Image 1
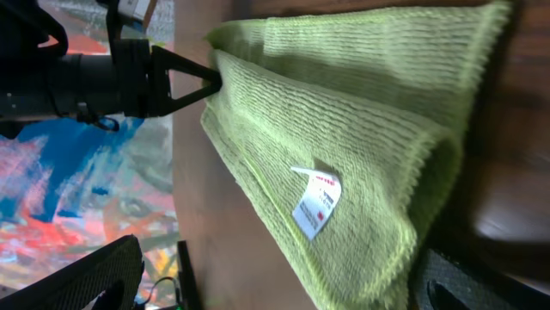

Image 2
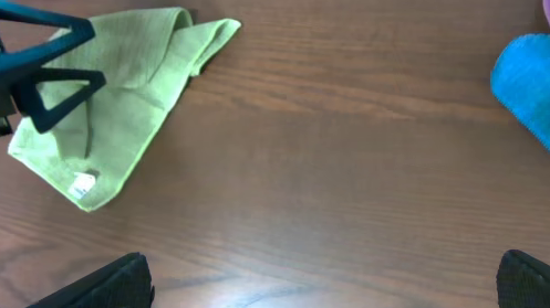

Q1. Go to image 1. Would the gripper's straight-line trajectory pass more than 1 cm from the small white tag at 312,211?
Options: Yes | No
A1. Yes

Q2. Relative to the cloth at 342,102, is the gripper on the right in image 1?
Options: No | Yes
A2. No

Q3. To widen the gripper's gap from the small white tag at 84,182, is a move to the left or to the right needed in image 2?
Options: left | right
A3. right

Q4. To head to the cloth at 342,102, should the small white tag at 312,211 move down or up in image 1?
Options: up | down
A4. up

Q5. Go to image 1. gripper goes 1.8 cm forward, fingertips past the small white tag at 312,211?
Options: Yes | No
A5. No

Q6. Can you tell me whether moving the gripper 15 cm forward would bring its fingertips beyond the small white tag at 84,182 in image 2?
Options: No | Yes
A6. No

